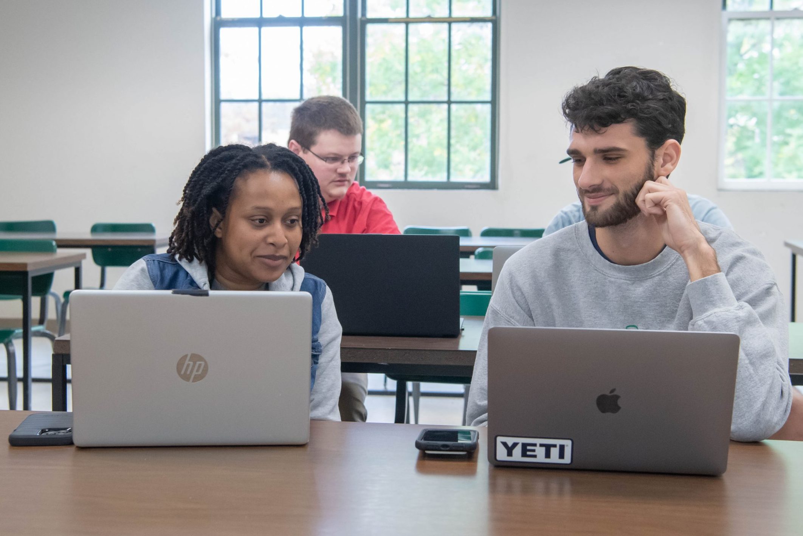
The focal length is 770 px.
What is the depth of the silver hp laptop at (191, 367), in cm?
96.8
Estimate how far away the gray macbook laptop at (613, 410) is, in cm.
88.1
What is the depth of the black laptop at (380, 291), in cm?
175.2
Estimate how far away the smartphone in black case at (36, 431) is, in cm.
104.8
